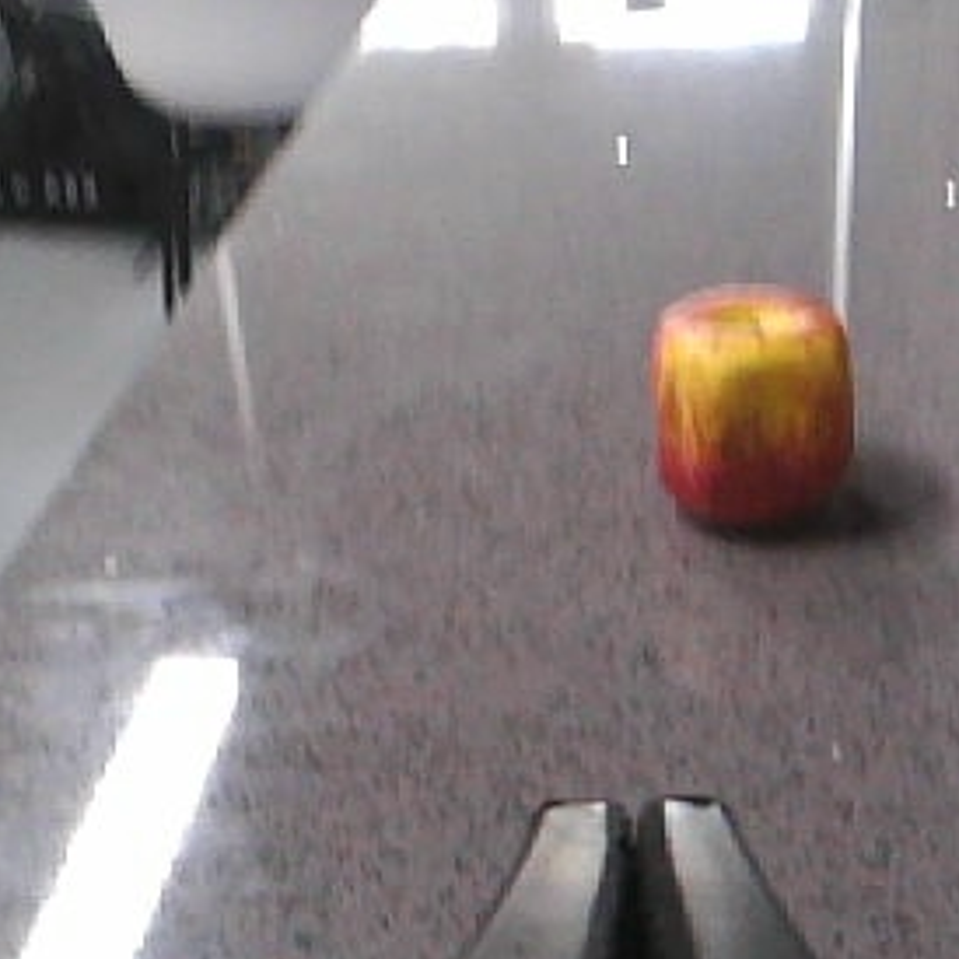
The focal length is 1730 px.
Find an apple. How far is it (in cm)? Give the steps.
Location: (750, 358)
Edge pixels: (752, 285), (752, 526)
Apparent span = 526 - 285 = 241 px
Actual span: about 7.7 cm
Distance = focal length * actual span / apparent span = 1730 * 7.7 / 241 = 55.3 cm
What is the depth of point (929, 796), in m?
0.43
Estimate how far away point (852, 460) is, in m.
0.59
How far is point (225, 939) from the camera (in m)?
0.39
